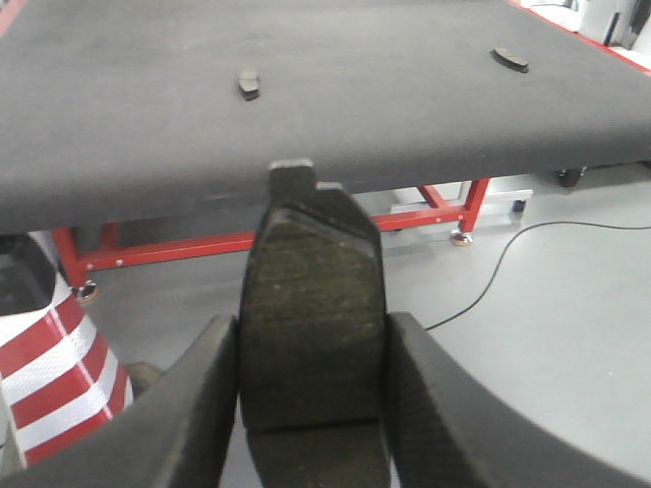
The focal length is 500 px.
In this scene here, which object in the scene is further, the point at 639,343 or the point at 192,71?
the point at 639,343

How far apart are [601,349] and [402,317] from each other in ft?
5.640

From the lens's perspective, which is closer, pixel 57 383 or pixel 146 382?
pixel 57 383

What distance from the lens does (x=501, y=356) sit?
4.960ft

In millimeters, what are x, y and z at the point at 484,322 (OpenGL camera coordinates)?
(550, -322, -1610)

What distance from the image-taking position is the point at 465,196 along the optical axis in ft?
5.883

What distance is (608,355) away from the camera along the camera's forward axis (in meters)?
1.541

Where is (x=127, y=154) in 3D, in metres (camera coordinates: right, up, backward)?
(-0.267, 0.099, -0.725)

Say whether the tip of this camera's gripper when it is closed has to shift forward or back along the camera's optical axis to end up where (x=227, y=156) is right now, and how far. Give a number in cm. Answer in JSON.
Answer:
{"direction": "forward", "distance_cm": 61.5}

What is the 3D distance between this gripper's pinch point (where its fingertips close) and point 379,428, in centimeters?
4.4

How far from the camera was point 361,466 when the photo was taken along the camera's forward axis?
0.120 m

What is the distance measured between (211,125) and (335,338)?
0.726 metres

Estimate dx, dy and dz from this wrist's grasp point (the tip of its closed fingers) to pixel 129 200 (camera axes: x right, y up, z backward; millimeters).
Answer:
(-256, 60, -582)

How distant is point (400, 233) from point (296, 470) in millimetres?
1862

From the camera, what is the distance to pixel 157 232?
1774mm

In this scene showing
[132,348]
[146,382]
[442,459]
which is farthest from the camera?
[132,348]

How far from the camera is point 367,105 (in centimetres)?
86.5

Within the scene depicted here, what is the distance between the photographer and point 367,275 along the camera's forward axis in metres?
0.110

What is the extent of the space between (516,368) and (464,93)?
0.928m

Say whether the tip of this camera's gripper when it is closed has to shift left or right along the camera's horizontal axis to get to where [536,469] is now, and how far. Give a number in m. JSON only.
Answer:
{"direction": "right", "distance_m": 0.027}

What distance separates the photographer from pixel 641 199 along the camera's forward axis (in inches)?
88.22

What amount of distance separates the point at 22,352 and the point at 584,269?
178.6 centimetres

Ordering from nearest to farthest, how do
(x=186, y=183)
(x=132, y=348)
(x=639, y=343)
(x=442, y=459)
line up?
(x=442, y=459) → (x=186, y=183) → (x=132, y=348) → (x=639, y=343)

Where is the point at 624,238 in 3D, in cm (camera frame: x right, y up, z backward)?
(124.2, -6.4, -201.4)

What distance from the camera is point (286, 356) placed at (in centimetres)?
11.1

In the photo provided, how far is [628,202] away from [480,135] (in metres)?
1.801
